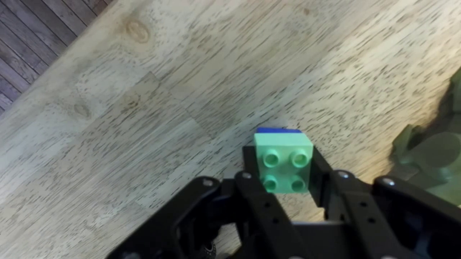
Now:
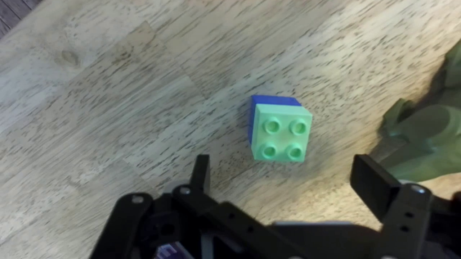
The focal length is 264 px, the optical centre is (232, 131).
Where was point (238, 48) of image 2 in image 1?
[240, 89]
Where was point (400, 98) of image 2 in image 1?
[408, 124]
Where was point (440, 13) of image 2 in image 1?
[440, 40]
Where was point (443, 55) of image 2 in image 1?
[448, 79]
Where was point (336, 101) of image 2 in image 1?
[342, 131]
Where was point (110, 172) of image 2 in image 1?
[124, 214]
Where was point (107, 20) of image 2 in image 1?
[114, 74]
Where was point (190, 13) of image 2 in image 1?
[191, 61]
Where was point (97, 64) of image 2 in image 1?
[107, 114]
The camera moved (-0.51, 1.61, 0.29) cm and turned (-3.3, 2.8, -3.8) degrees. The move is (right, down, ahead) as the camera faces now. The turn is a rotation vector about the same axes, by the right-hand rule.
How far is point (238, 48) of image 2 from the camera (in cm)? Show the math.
Match in image 1: (240, 89)
Lens distortion: small
With the camera's turn undone = (240, 89) rotated by (3.3, -2.8, 3.8) degrees = (230, 73)
Shift in y = 73 - 48 = 25 px
Pixels from centre = 73 - 131 = -58 px
Depth = (focal length * move down - pixels from centre * move ahead) / shift = (264 * 1.61 - (-58) * 0.29) / 25 = (425.04 - (-16.82)) / 25 = 441.86 / 25 = 17.7 cm
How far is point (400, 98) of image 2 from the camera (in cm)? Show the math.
Match in image 1: (408, 124)
Lens distortion: small
With the camera's turn undone = (408, 124) rotated by (3.3, -2.8, 3.8) degrees = (391, 120)
Shift in y = 120 - 98 = 22 px
Pixels from centre = 120 - 131 = -11 px
Depth = (focal length * move down - pixels from centre * move ahead) / shift = (264 * 1.61 - (-11) * 0.29) / 22 = (425.04 - (-3.19)) / 22 = 428.23 / 22 = 19.5 cm
